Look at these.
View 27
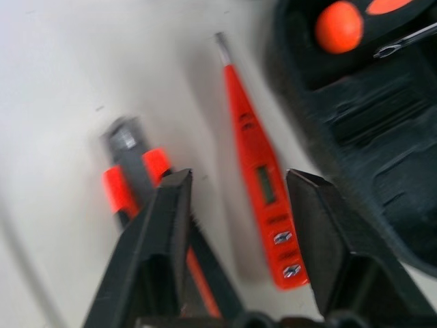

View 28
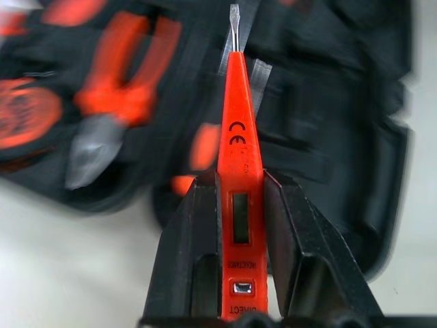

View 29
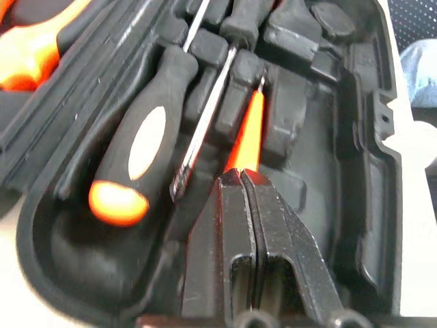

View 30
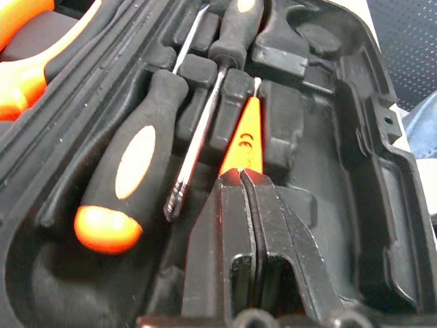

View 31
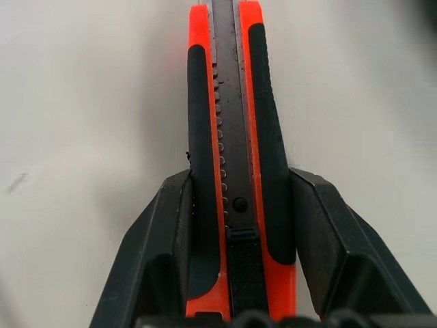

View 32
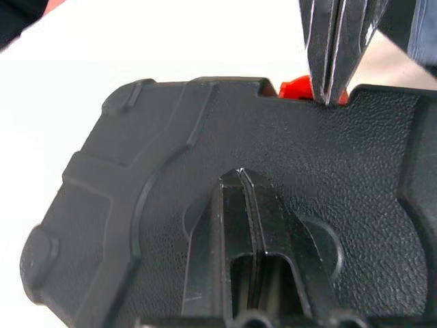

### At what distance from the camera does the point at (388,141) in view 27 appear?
It's about 12.5cm away.

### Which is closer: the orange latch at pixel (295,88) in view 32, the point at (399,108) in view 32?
Closer: the point at (399,108) in view 32

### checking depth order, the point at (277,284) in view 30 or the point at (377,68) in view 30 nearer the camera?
The point at (277,284) in view 30, I think.

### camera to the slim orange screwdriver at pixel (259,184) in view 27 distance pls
Roughly 12.2cm.

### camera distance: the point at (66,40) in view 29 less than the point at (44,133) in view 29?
No

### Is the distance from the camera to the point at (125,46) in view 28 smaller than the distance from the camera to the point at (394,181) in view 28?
No

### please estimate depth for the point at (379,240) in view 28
15.5cm, roughly.

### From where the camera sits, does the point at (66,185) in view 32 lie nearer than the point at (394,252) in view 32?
No

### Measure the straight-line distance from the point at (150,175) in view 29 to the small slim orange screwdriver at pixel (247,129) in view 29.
Approximately 4.9cm.

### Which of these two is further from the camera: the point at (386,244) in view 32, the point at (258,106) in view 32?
The point at (258,106) in view 32 is the farther one.

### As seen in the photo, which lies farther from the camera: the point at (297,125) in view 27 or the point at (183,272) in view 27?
I'd go with the point at (297,125) in view 27.

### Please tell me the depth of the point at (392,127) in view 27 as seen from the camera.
Maybe 12.7cm.

